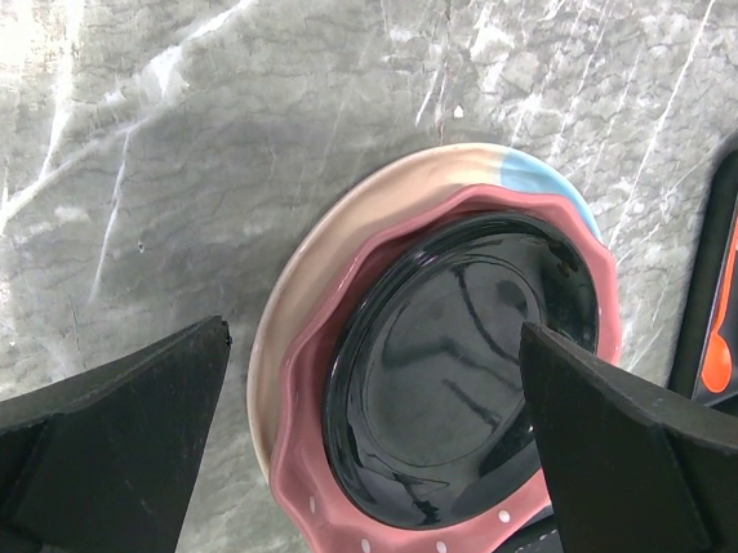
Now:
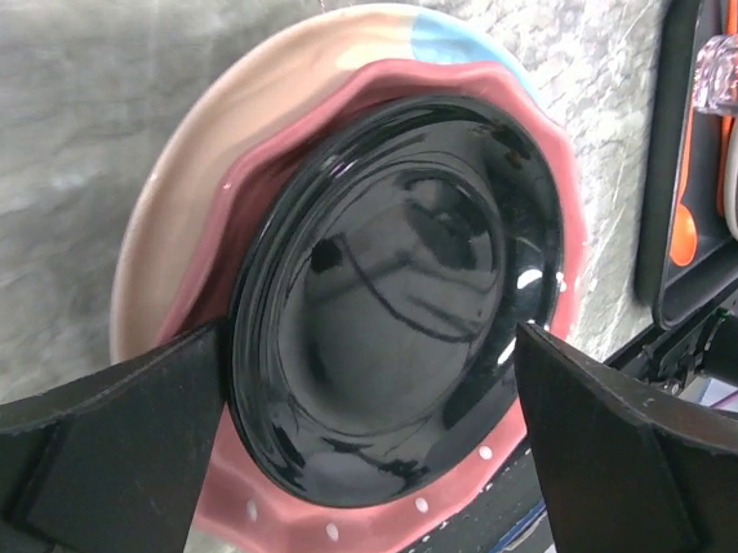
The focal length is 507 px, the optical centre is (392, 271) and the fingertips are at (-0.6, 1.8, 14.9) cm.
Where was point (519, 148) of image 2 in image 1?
[569, 261]
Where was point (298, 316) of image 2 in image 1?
[382, 355]
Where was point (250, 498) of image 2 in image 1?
[313, 494]
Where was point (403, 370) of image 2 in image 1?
[447, 422]
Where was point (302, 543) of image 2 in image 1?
[343, 546]
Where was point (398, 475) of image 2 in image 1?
[424, 512]
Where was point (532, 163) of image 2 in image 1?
[578, 274]
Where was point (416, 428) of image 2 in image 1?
[448, 474]
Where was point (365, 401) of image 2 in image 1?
[413, 439]
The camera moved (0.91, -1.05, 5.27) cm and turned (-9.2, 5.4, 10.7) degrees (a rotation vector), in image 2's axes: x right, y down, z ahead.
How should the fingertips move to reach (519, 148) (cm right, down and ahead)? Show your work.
In image 1: (569, 261)
Lens distortion: small, but the parallax is too slight for a reliable depth
Depth by eye ≈ 17.9 cm
Right of the camera = (x − centre x) × depth / focal length = (519 − 392) × 17.9 / 507 = 4.5 cm
Down from the camera = (y − centre y) × depth / focal length = (148 − 271) × 17.9 / 507 = -4.3 cm
Offset = (right, down, depth) − fingertips = (4.5, -4.3, 17.9) − (-0.6, 1.8, 14.9) = (5.1, -6.1, 3.0) cm
If I closed now, would that point be between the fingertips? no
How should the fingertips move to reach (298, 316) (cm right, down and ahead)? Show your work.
In image 1: (382, 355)
Lens distortion: small
Without the rotation = (382, 355) rotated by (9.2, -5.4, -10.7) degrees = (343, 278)
Disparity in x = 343 − 298 = 45 px
Pixels from centre = 343 − 392 = -49 px
Depth = (focal length × move right − pixels from centre × move ahead) / disparity = (507 × 0.91 − (-49) × 5.27) / 45 = (461.37 − (-258.23)) / 45 = 719.6 / 45 = 16.0 cm
Right of the camera = (x − centre x) × depth / focal length = (298 − 392) × 16.0 / 507 = -3.0 cm
Down from the camera = (y − centre y) × depth / focal length = (316 − 271) × 16.0 / 507 = 1.4 cm
Offset = (right, down, depth) − fingertips = (-3.0, 1.4, 16.0) − (-0.6, 1.8, 14.9) = (-2.4, -0.4, 1.1) cm
If I closed now, would that point be between the fingertips? maybe
